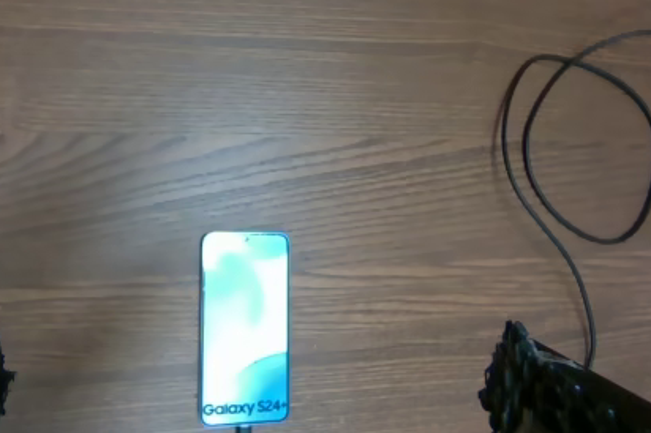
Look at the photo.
<question>How far apart are the jaw tips and the phone? Report lengths in cm.</question>
<answer>35cm.</answer>
